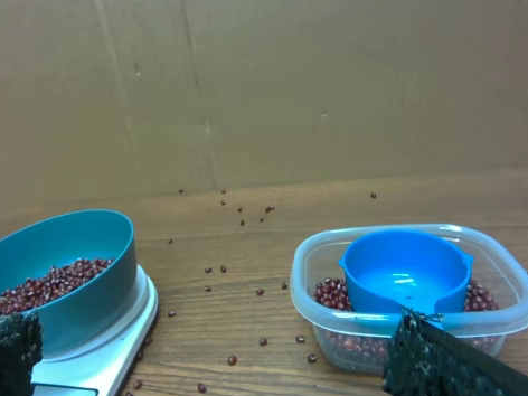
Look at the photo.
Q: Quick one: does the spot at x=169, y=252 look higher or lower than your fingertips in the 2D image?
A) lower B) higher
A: B) higher
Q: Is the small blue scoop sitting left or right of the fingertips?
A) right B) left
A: A) right
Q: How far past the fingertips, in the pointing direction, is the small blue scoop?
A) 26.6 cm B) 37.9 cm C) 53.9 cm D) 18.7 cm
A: D) 18.7 cm
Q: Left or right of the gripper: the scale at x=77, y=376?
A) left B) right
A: A) left
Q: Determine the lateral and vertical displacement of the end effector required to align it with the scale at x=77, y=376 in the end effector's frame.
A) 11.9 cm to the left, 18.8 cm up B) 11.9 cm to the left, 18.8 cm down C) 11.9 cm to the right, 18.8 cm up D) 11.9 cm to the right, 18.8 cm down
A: B) 11.9 cm to the left, 18.8 cm down
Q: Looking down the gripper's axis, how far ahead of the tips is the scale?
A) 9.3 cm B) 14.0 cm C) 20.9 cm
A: B) 14.0 cm
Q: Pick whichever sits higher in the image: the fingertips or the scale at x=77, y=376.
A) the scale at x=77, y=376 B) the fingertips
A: B) the fingertips
